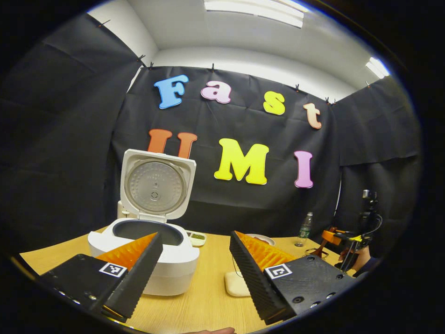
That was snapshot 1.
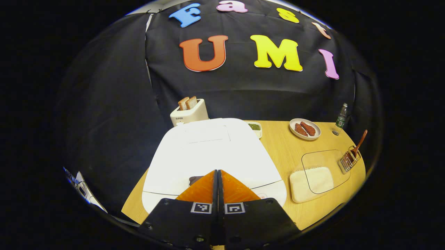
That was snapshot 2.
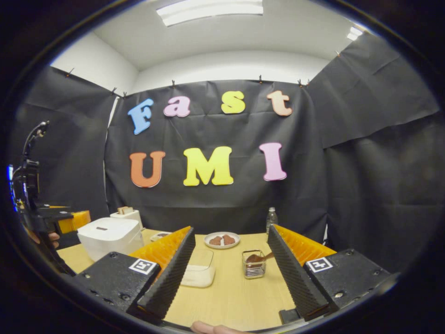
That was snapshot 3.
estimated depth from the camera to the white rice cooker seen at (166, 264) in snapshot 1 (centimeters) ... 18.3
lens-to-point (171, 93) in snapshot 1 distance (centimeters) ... 93.2
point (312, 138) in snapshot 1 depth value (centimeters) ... 105.0
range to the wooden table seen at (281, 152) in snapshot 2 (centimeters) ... 40.1
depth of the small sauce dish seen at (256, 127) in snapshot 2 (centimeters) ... 58.8
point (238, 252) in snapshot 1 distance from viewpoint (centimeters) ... 11.7
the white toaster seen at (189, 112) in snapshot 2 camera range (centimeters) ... 47.4
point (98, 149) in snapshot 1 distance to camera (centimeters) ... 66.4
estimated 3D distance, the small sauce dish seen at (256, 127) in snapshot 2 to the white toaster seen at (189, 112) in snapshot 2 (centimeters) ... 36.3
